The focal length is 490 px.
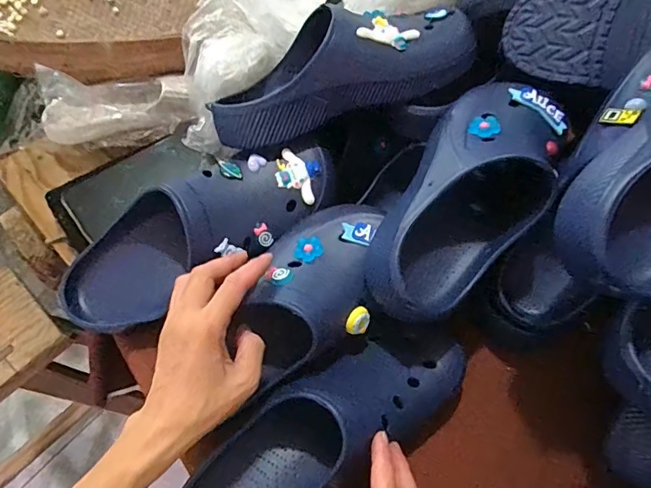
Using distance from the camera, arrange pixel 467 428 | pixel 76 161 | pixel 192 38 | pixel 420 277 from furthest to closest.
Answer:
pixel 76 161 → pixel 192 38 → pixel 467 428 → pixel 420 277

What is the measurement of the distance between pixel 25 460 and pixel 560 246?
1006 mm

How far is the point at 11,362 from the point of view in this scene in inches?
25.20

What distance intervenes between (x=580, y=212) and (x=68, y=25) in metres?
0.74

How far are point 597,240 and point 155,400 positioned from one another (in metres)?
0.31

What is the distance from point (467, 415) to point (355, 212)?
0.715 ft

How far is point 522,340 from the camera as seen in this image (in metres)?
0.47

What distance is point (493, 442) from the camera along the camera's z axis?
0.44 meters

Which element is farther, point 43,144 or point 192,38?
point 43,144

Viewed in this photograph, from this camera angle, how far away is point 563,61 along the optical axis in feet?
1.53

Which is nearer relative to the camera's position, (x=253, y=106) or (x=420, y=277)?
(x=420, y=277)

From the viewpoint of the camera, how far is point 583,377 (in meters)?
0.44

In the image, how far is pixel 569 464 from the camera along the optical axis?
42.2 cm

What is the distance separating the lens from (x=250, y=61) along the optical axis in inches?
19.23

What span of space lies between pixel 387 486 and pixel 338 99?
13.02 inches

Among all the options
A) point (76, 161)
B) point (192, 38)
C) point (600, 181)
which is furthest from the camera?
point (76, 161)

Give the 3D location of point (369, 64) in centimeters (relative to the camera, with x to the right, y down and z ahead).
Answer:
(4.1, -16.8, 45.1)

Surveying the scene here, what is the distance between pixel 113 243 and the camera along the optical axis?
483mm

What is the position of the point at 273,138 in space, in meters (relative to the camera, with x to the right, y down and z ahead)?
(-0.052, -0.104, 0.477)

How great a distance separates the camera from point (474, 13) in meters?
0.50

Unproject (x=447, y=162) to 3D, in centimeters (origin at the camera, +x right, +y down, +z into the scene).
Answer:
(10.0, -6.7, 39.7)

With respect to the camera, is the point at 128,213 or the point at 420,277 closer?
the point at 420,277

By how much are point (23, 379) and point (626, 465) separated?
0.69 m
